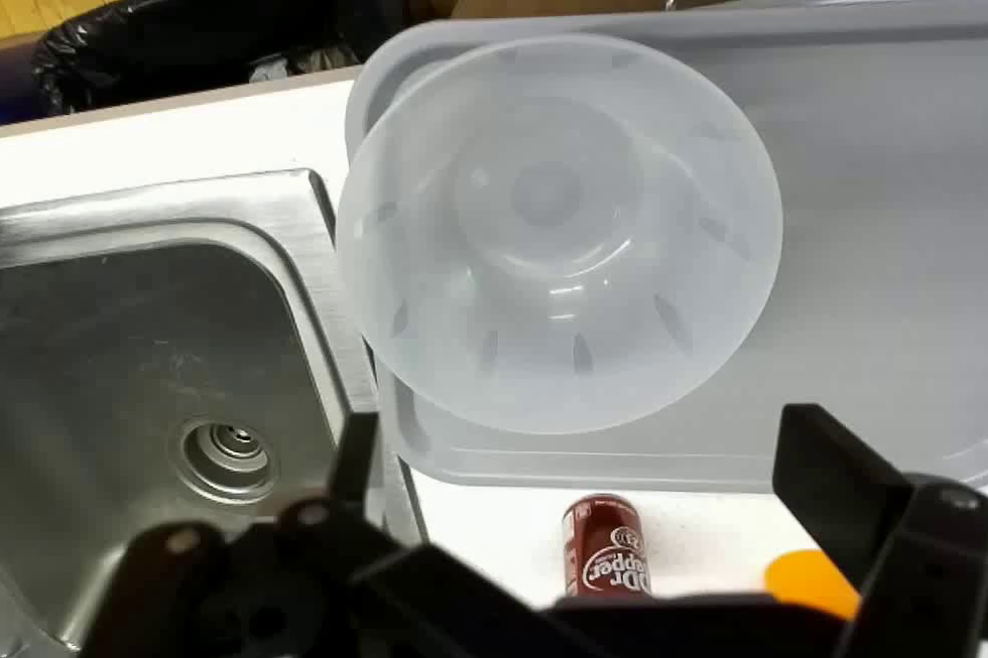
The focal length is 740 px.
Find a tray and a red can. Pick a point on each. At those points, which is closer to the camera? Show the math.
Tray: pixel (906, 99), depth: about 36.5 cm
Red can: pixel (607, 570), depth: about 47.9 cm
Comparison: 36.5 < 47.9
Answer: tray
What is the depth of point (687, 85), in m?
0.324
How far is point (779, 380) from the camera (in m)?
0.465
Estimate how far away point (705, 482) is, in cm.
50.0
